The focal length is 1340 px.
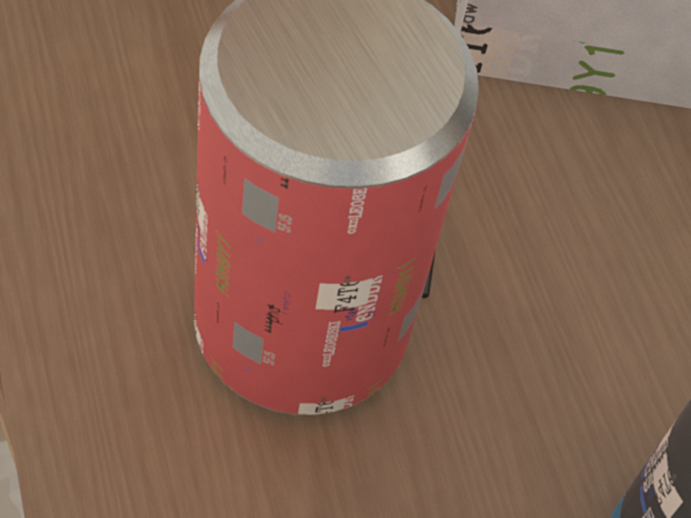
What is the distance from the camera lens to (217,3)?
0.48 m

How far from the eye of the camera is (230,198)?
31.9 cm

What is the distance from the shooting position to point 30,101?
0.45 m

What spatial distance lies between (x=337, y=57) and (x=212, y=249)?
0.07m

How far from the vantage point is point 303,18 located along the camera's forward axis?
31.8 cm

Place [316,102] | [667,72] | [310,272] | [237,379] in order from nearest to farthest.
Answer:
1. [316,102]
2. [310,272]
3. [237,379]
4. [667,72]

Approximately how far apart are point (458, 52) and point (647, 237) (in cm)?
15.4

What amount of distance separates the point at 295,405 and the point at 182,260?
0.07 m

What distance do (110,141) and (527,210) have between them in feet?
0.46

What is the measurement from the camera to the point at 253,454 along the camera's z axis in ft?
1.27

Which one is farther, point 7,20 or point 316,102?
point 7,20

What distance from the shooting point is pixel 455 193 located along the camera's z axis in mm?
448

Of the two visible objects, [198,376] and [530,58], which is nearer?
[198,376]

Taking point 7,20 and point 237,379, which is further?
point 7,20

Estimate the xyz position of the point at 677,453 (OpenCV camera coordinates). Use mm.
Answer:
(81, 48, 329)

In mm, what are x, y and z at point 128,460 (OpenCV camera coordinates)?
(-62, 58, 384)

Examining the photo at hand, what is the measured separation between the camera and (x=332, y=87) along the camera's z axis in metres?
0.31

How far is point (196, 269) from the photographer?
37.6cm

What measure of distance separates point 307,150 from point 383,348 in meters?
0.09

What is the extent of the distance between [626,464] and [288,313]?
12.2 cm

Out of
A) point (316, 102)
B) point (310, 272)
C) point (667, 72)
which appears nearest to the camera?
point (316, 102)

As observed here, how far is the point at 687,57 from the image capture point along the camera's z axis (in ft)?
1.50

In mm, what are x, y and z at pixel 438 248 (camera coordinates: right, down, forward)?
(30, -4, 435)
